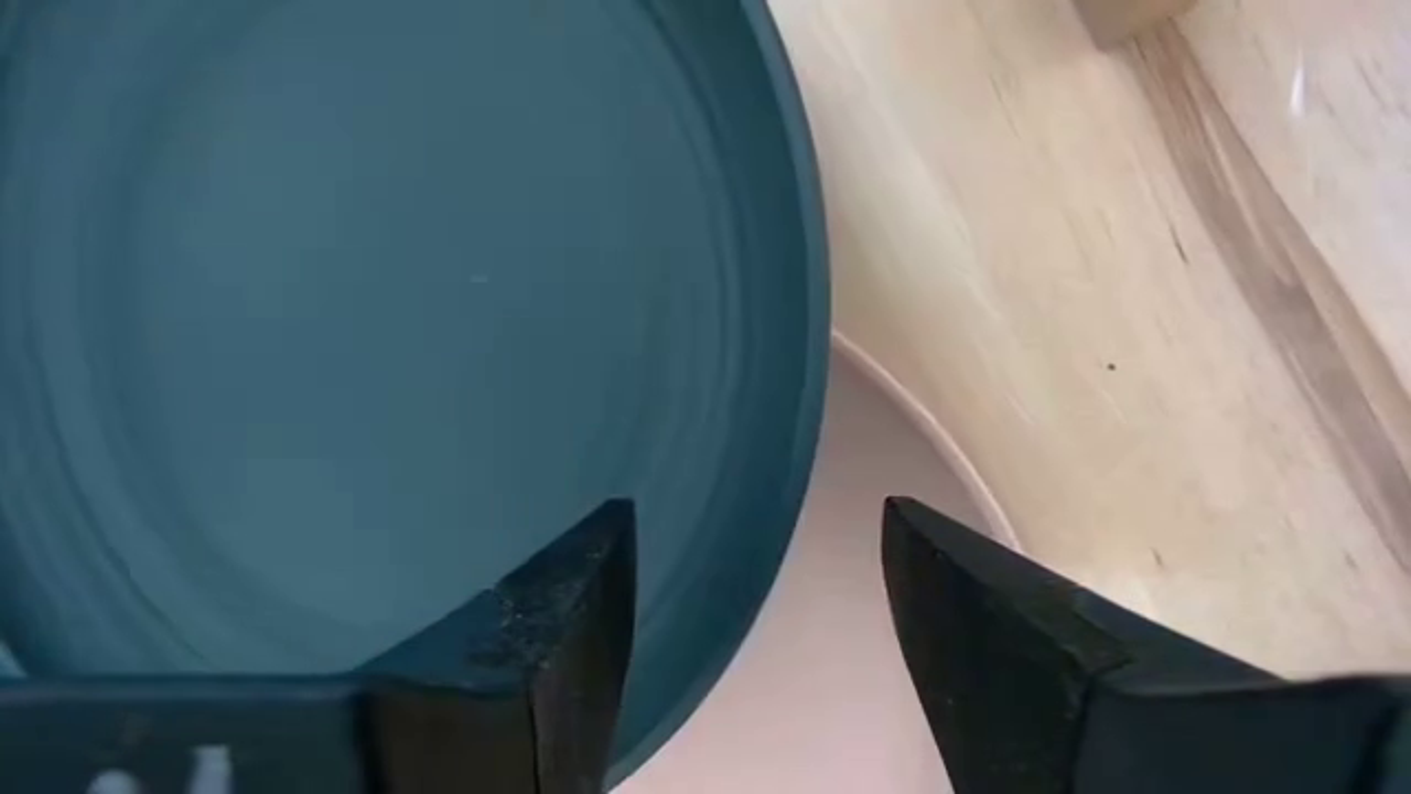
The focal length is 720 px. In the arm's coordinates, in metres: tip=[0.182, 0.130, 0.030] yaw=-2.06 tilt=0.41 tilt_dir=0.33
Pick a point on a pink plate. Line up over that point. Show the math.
Pink plate: pixel (871, 640)
Where the gripper would land: (781, 506)
Offset right in the picture ≈ 0.013 m
Offset up in the picture ≈ -0.036 m
Picture right, in the arm's axes = (cos(yaw), sin(yaw)) = (cos(-2.06), sin(-2.06)) = (-0.470, -0.883)
Picture up, in the arm's axes = (-sin(yaw), cos(yaw)) = (0.883, -0.470)
Move = offset right * picture right + offset up * picture up = 0.013 * (-0.470, -0.883) + (-0.036) * (0.883, -0.470) = (-0.038, 0.005) m
Target = tip + move = (0.182, 0.130) + (-0.038, 0.005) = (0.144, 0.135) m
Length of the move = sqrt((-0.038)^2 + 0.005^2) = 0.038 m
Lined up before the move (within 0.02 m)? 0.038 >= 0.02, so no
